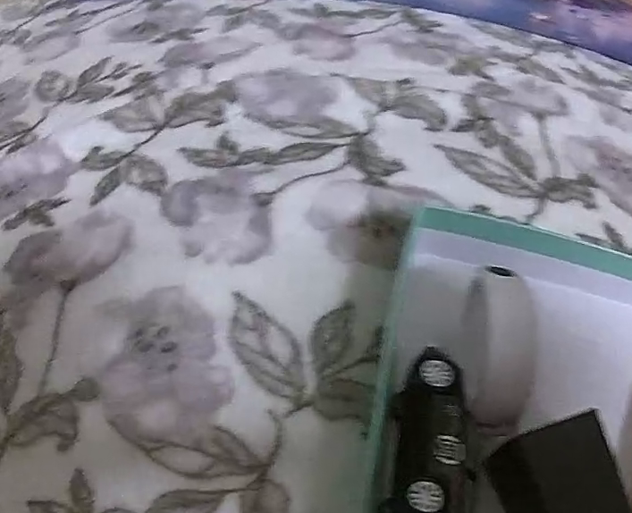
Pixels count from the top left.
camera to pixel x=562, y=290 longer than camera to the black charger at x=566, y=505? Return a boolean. true
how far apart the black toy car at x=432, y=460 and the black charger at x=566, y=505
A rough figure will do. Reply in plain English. The 3D distance between the black toy car at x=432, y=460 and the black charger at x=566, y=505 comes to 5 centimeters.
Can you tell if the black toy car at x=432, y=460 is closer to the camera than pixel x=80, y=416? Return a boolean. true
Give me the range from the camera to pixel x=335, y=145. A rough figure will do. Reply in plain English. From the viewpoint of this photo, pixel x=335, y=145 is 30 centimeters away.
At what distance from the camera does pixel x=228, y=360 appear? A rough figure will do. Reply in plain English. The range from the camera to pixel x=228, y=360 is 22 centimeters.
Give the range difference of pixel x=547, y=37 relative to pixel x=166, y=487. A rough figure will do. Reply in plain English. Along the optical axis, pixel x=547, y=37 is offset behind pixel x=166, y=487 by 24 centimeters.
